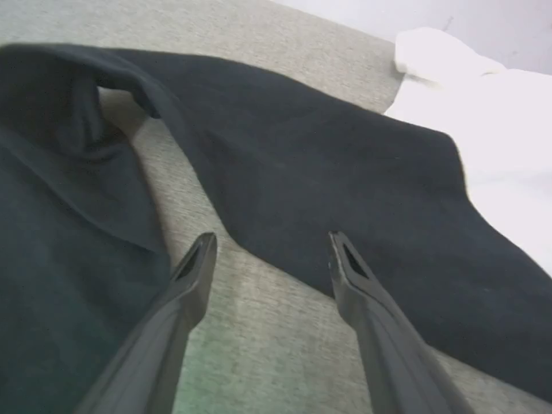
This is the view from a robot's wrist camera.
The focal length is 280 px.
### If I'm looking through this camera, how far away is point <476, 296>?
12.5cm.

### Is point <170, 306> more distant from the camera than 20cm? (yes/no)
No.

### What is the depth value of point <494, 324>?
11.9cm.

